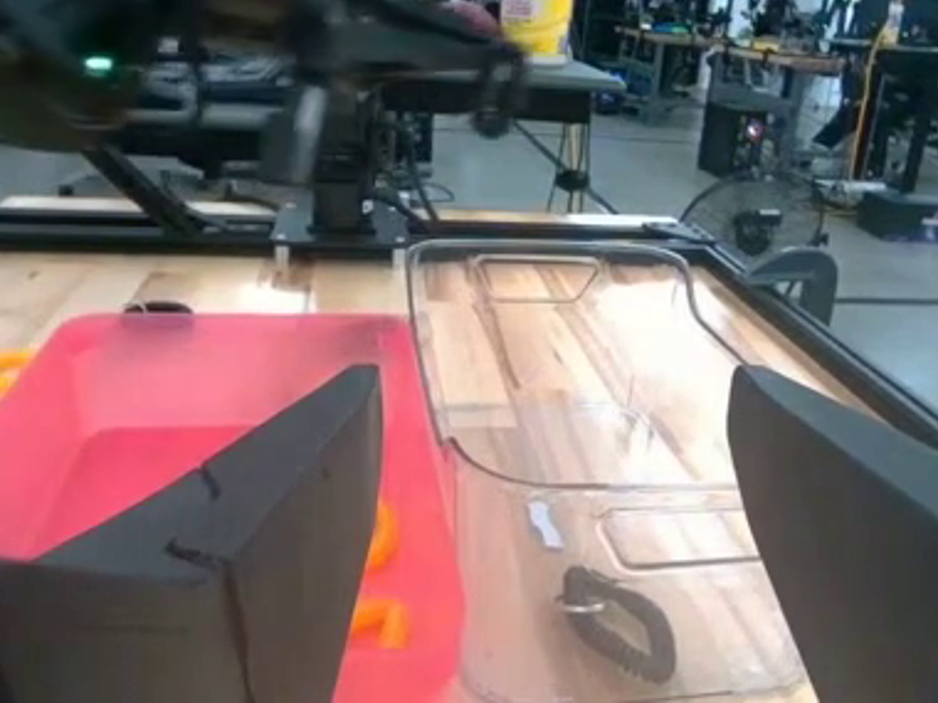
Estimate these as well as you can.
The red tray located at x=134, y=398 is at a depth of 44.3 cm.
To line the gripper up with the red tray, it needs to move 20.7 cm to the left.
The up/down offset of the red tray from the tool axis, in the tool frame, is 17.1 cm down.
